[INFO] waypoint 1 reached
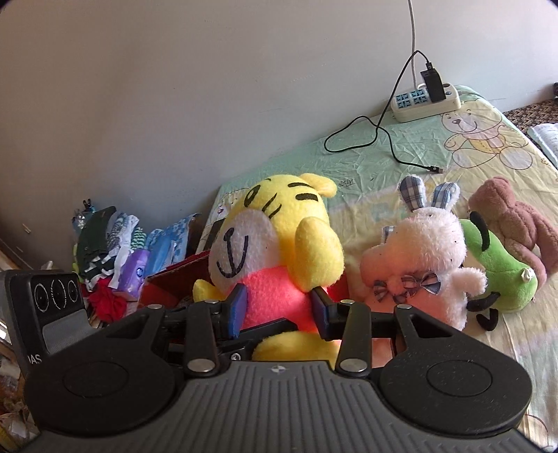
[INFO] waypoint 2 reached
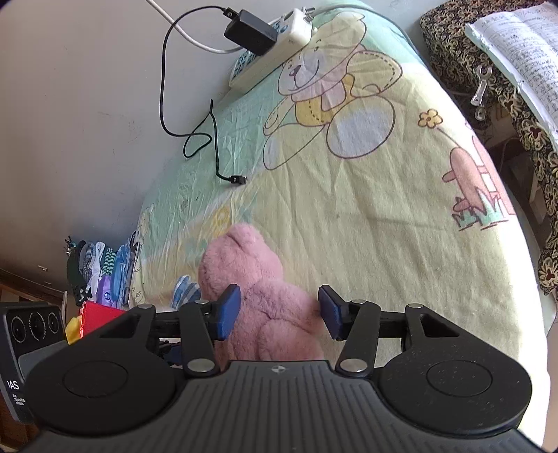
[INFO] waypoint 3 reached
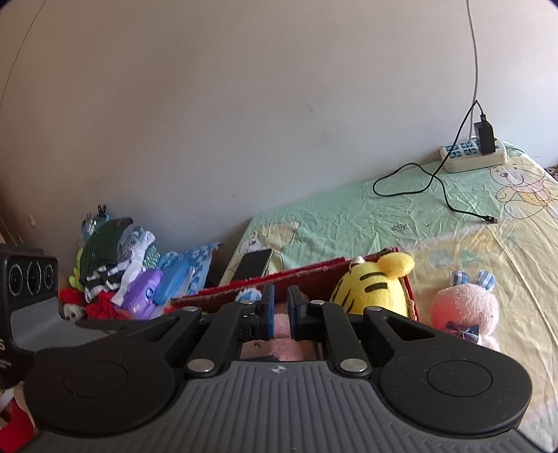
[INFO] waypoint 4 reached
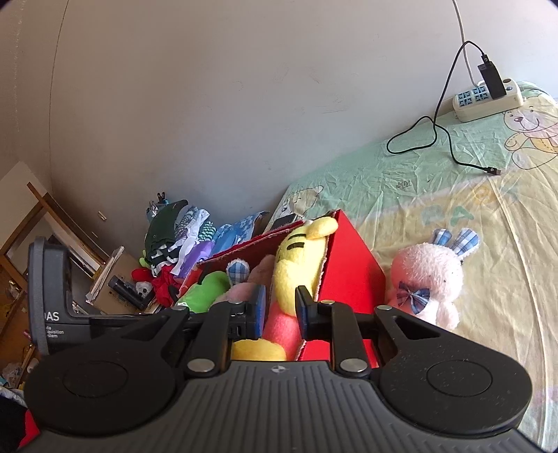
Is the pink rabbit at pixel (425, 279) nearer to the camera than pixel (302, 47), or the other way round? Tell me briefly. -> The pink rabbit at pixel (425, 279) is the nearer one.
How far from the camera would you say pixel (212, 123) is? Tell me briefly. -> It's about 75.0 cm away.
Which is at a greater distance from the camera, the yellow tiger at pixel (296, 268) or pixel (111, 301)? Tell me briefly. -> Pixel (111, 301), it's more distant.
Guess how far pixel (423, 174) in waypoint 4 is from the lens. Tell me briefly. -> Roughly 40.8 cm from the viewpoint.
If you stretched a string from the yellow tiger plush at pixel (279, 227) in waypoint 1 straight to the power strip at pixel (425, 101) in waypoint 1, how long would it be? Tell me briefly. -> Straight line: 53.0 cm.
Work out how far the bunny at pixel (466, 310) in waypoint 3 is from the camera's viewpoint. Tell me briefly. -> Roughly 19.7 cm.
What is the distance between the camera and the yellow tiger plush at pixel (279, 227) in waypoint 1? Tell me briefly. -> It's 14.4 cm away.
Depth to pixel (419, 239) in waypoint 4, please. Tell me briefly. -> I'd say 32.4 cm.
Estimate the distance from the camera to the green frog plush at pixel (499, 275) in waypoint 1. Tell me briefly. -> Estimated at 17.3 cm.
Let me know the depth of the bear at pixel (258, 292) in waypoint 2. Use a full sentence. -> The bear at pixel (258, 292) in waypoint 2 sits about 15.7 cm away.
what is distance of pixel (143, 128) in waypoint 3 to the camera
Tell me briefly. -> Maybe 65.4 cm.
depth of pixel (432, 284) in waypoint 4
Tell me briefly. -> Looks like 20.9 cm.
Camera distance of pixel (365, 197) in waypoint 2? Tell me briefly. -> 16.7 cm from the camera.
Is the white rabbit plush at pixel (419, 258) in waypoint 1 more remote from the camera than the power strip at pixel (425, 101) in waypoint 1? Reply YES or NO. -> NO
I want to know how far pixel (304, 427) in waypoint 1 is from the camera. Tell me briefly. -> The depth is 3.8 cm.
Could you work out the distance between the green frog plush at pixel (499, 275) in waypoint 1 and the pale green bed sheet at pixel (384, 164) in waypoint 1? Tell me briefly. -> Straight line: 33.2 cm.
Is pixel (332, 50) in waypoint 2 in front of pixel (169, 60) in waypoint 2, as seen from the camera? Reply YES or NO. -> YES
